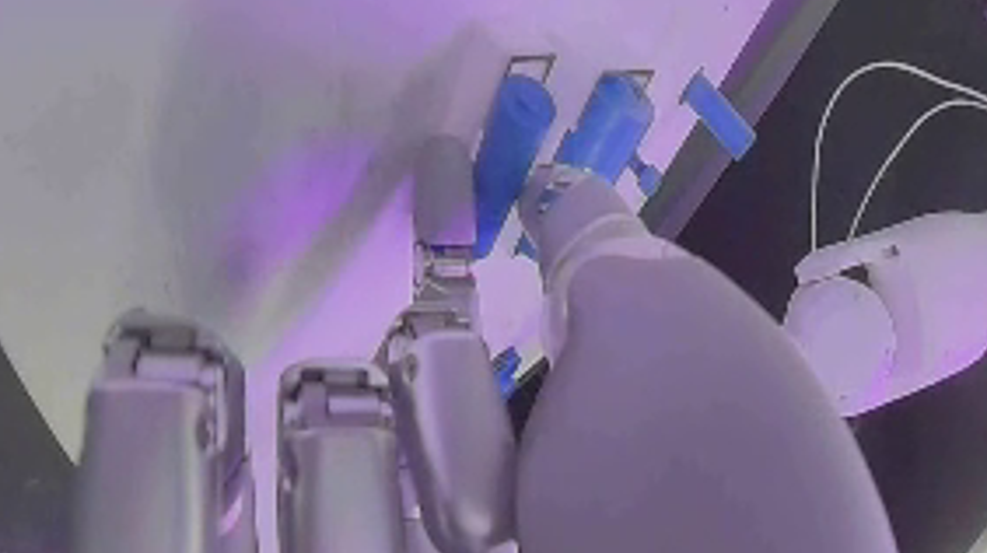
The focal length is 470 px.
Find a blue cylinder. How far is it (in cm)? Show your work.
Pixel: (614, 120)
Opposite edges: (581, 112), (640, 144)
Span in the image = √((640 − 581)² + (144 − 112)²) = 67 px
True span ≈ 2.1 cm
Distance from the camera = focal length × true span ÷ span in the image = 470 × 2.1 ÷ 67 = 14.7 cm
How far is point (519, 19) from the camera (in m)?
0.117
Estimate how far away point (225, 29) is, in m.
0.063
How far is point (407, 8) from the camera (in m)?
0.089
